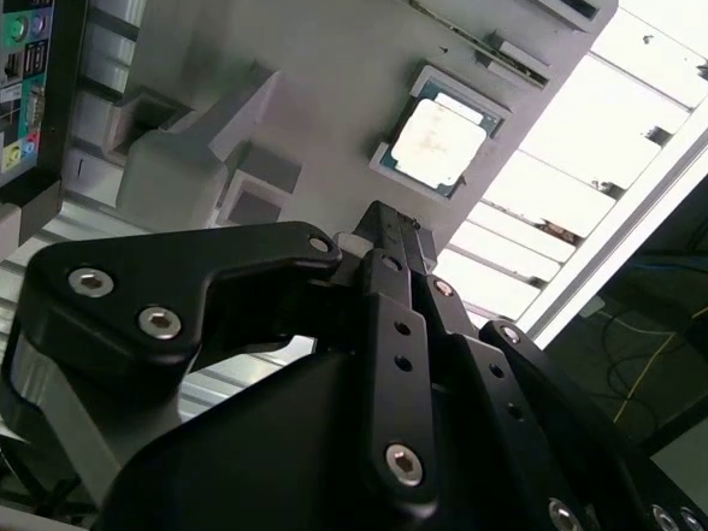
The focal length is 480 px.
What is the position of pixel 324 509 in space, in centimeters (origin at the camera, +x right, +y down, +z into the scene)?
(-0.4, 3.2, 6.3)

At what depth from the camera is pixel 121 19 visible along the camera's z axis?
0.835ft

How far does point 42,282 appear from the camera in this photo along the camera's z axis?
0.07 metres

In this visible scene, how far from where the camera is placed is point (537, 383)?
107 mm

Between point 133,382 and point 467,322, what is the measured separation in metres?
0.08

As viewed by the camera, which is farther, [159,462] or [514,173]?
[514,173]

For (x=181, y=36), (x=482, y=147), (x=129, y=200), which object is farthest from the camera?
(x=482, y=147)

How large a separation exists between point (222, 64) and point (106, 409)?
23.6 centimetres

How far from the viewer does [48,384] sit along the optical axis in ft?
0.24

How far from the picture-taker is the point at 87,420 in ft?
0.22

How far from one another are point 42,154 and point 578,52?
0.31m

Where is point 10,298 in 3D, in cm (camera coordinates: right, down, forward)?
(-26.6, 2.5, 36.6)

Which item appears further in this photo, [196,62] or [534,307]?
[534,307]

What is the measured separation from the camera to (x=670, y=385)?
152.2 centimetres

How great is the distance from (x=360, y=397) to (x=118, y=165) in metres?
0.29

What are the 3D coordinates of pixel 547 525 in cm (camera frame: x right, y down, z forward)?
(2.6, 3.5, 6.4)

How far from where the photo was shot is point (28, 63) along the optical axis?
0.778ft

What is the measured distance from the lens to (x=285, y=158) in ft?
0.95

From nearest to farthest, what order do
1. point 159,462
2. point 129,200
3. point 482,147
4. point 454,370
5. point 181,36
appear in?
point 159,462, point 454,370, point 129,200, point 181,36, point 482,147

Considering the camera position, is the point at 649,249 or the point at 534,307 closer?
the point at 534,307

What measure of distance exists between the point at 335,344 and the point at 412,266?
0.04m

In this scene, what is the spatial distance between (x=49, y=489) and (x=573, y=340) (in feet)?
6.57

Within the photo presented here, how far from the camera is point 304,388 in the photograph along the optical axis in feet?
0.26
